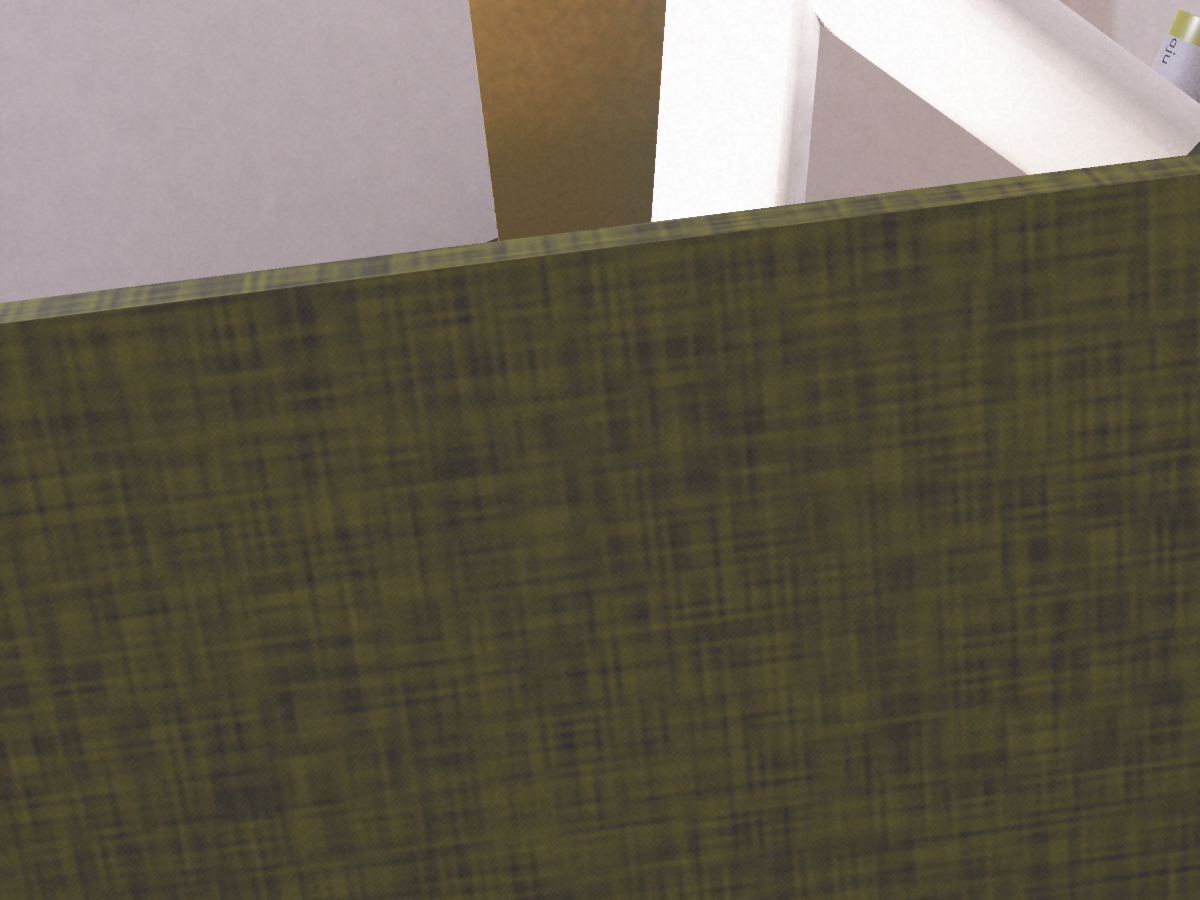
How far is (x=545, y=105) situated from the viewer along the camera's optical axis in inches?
103.07

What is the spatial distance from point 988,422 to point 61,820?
1.111 ft

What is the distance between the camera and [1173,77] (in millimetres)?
1306

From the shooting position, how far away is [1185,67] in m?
1.301

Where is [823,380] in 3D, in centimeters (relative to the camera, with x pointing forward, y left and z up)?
(72.4, -7.2, 2.2)

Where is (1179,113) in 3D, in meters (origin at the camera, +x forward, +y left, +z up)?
(1.085, -0.279, 0.162)

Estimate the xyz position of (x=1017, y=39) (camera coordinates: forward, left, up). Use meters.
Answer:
(1.067, -0.198, 0.194)

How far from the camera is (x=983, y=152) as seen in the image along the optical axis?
4006 mm

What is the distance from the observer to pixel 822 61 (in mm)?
4225

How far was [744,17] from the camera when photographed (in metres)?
1.068

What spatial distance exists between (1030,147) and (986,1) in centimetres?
7.5

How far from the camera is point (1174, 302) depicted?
2.375ft

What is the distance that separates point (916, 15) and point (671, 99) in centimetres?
12.5

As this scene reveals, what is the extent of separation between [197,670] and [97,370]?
0.361ft

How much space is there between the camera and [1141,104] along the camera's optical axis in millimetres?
1078

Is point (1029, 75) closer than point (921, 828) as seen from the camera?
No

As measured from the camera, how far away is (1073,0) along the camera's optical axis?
147.42 inches

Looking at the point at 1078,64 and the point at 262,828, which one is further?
the point at 1078,64

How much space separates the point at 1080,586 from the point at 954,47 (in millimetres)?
387

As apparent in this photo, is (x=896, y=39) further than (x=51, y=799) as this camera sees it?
Yes

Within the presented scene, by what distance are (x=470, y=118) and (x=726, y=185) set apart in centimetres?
351.2
